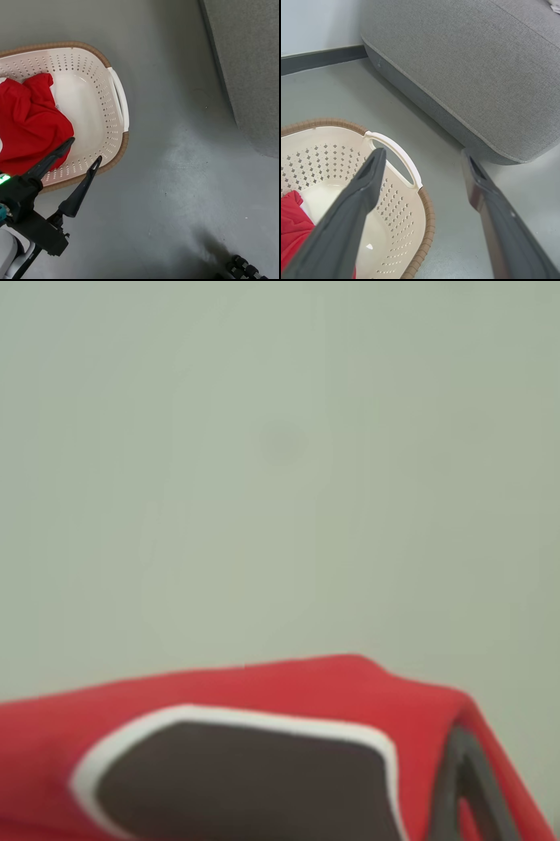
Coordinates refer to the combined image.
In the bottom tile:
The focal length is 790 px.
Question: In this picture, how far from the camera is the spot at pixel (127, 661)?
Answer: About 40.8 centimetres.

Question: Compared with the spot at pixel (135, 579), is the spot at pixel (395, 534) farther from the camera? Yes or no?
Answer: Yes.

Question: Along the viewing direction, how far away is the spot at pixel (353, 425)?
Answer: About 44.1 centimetres.

